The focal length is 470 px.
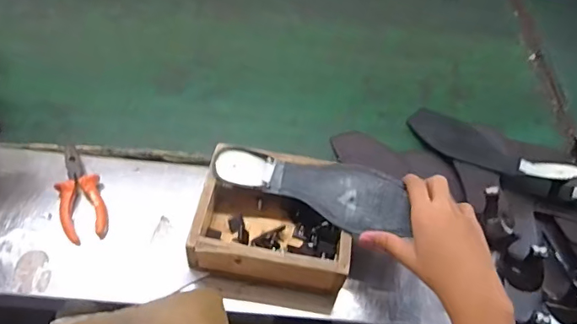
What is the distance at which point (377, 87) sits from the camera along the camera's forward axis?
2.509 ft

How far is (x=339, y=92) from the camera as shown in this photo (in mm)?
751

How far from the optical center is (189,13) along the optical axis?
2.766ft

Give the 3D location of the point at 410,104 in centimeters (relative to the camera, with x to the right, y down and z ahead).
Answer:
(19.8, -9.4, 76.4)

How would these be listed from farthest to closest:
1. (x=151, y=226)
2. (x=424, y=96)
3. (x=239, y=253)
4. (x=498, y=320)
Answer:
(x=424, y=96)
(x=151, y=226)
(x=239, y=253)
(x=498, y=320)

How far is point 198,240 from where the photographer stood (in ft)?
1.685

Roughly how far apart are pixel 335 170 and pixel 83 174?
0.326 m

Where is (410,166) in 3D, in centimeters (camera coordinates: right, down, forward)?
(18.0, 0.7, 69.1)

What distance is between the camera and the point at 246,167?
1.890ft

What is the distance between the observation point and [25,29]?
843 millimetres

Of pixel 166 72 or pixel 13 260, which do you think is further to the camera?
pixel 166 72

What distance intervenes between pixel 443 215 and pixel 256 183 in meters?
0.221

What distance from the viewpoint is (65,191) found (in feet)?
1.913

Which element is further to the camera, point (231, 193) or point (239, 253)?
point (231, 193)

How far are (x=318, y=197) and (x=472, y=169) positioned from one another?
0.247 m

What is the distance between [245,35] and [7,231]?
474 mm

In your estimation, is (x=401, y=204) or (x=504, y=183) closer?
(x=401, y=204)

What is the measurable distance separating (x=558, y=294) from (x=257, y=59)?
0.549m

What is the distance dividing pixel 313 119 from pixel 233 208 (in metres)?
0.209

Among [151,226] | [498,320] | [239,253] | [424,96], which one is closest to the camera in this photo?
[498,320]

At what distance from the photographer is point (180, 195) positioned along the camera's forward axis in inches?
24.56

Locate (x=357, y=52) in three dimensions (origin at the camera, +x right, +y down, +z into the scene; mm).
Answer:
(115, -183, 786)

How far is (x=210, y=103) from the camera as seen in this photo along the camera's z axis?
74.7 centimetres
